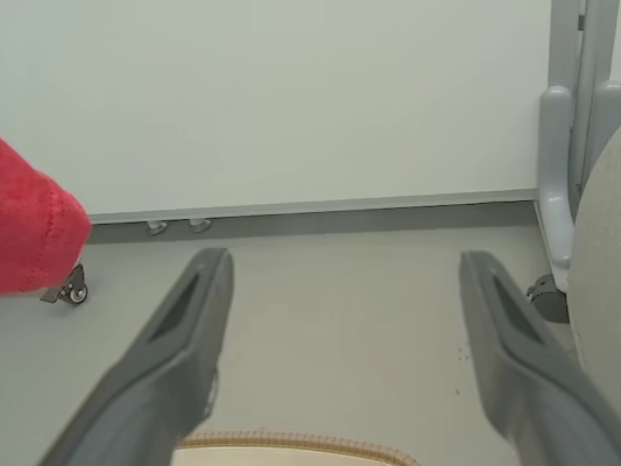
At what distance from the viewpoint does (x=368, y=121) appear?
815mm

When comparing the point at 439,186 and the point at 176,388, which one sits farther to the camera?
the point at 439,186

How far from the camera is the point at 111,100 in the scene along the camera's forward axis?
86.6 centimetres

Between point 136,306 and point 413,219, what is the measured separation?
1.550 feet

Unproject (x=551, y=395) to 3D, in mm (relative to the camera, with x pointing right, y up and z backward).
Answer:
(32, -22, -76)

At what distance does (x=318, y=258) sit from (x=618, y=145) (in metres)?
0.519

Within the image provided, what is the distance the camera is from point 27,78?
0.868 m

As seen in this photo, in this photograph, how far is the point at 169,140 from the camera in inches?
35.20

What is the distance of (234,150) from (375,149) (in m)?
0.218

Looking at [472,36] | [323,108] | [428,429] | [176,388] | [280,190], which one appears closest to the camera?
[176,388]

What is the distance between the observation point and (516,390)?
82 mm

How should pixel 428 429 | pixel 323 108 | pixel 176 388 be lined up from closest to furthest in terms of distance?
pixel 176 388, pixel 428 429, pixel 323 108

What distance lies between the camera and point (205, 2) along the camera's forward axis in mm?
750

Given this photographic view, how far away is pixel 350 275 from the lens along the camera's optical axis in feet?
2.888

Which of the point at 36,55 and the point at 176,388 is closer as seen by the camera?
the point at 176,388

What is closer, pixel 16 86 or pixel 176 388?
pixel 176 388

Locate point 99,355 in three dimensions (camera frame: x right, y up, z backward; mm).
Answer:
(-309, -180, -847)

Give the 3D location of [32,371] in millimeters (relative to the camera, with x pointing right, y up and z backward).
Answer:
(-412, -204, -854)

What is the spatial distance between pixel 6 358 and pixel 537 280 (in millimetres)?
788

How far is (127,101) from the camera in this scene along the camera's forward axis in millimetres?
864

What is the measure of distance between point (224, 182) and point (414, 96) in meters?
0.334

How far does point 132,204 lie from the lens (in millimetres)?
987

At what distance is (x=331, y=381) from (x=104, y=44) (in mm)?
564
